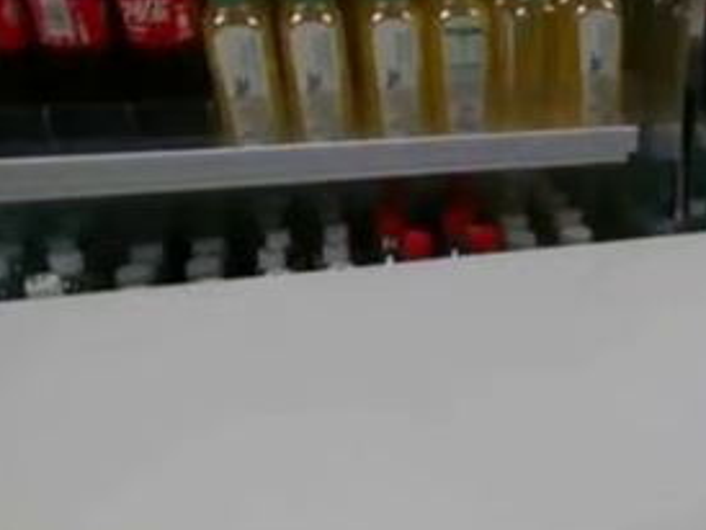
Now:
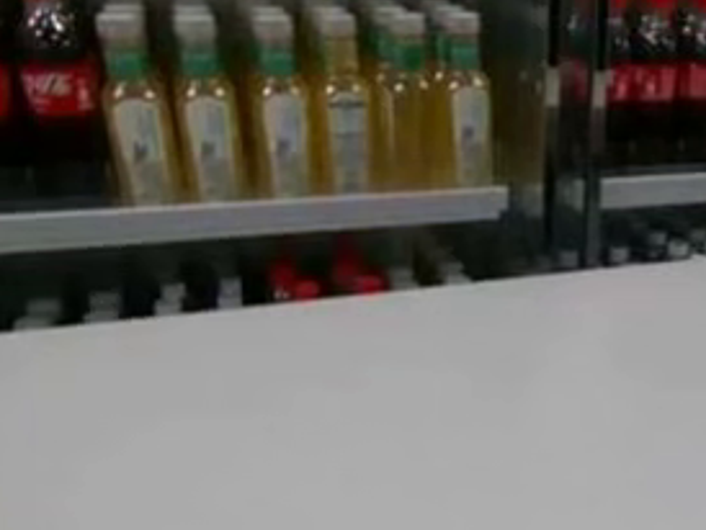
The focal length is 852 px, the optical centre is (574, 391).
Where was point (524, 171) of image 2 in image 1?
[657, 107]
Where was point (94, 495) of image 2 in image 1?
[158, 526]
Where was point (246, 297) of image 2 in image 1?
[352, 246]
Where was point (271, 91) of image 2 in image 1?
[382, 16]
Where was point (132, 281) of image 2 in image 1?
[237, 226]
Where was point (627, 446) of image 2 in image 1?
out of view
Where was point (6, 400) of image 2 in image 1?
[65, 383]
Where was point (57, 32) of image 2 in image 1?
out of view
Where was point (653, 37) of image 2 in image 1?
out of view
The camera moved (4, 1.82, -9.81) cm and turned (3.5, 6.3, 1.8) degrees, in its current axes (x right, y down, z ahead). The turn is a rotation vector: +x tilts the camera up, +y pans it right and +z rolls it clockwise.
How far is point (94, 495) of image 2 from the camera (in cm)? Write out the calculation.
In image 1: (158, 526)
Lens distortion: small
With the camera's turn undone = (158, 526) rotated by (-3.5, -6.3, -1.8) degrees = (34, 606)
Disparity in y = 606 - 495 = 111 px
Pixels from centre = 606 - 391 = 215 px
Depth = (focal length * move down - pixels from centre * move ahead) / disparity = (852 * 1.82 - 215 * (-9.81)) / 111 = (1550.64 - (-2109.15)) / 111 = 3659.79 / 111 = 33.0 cm
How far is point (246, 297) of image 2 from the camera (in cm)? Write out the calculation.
In image 1: (352, 246)
Lens distortion: small
With the camera's turn undone = (352, 246) rotated by (-3.5, -6.3, -1.8) degrees = (247, 304)
Disparity in y = 304 - 297 = 7 px, too small to triangulate
Estimated depth ~ 110.0 cm
